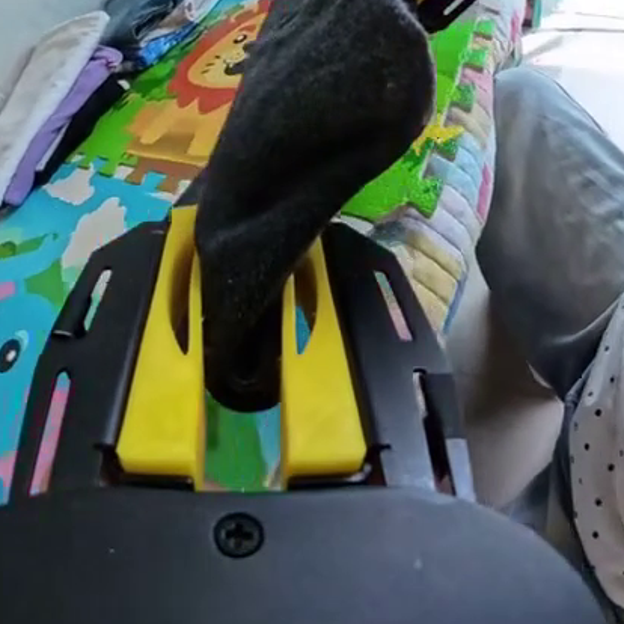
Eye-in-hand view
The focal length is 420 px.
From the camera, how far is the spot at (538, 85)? It's 543 mm away.
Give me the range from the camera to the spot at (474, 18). Close to 524 mm.
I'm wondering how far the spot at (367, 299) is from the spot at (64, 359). They're about 64 mm apart.
